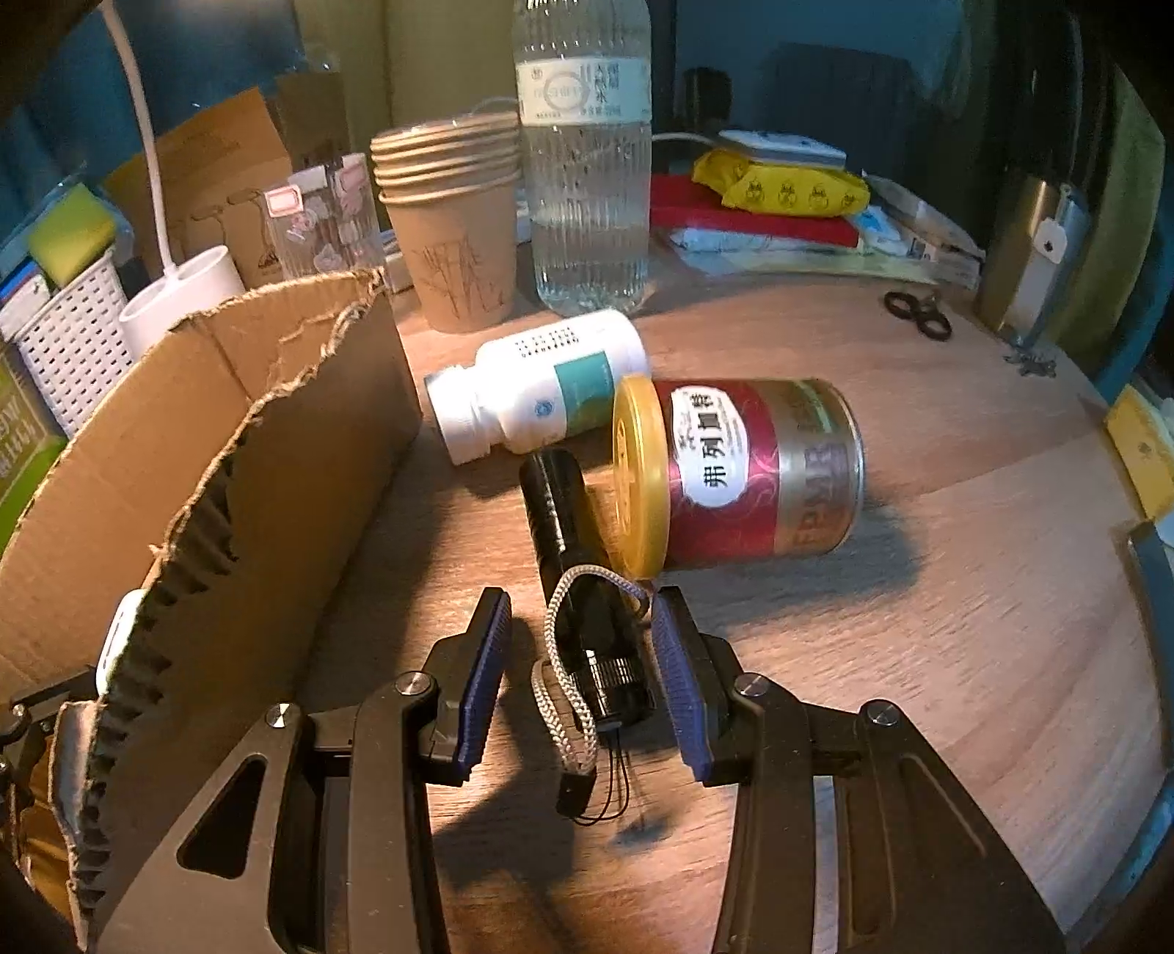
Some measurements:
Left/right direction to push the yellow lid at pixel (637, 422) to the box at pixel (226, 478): left.
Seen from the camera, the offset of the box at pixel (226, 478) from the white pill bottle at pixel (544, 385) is 0.06 meters to the left, 0.03 meters down and 0.07 meters back.
